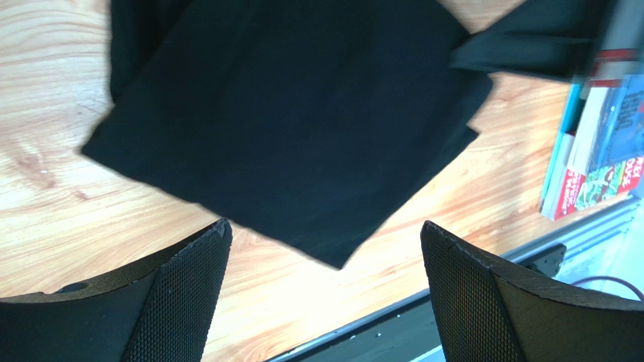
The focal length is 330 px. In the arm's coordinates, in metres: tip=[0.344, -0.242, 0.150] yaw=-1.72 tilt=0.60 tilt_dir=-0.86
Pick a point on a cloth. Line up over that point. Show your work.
Cloth: pixel (302, 113)
Where the gripper would land: (262, 148)
Error right in the picture ≈ 0.032 m
Error up in the picture ≈ 0.025 m
Picture right, in the arm's axes = (cos(yaw), sin(yaw)) = (cos(-1.72), sin(-1.72)) = (-0.149, -0.989)
Picture up, in the arm's axes = (-sin(yaw), cos(yaw)) = (0.989, -0.149)
Move = error right × picture right + error up × picture up = 0.032 × (-0.149, -0.989) + 0.025 × (0.989, -0.149) = (0.020, -0.035) m
Target = tip + move = (0.344, -0.242) + (0.020, -0.035) = (0.364, -0.277) m
Length of the move = √(0.020² + (-0.035)²) = 0.040 m
Lined up to begin with (within 0.02 m)? 0.040 ≥ 0.02, so no
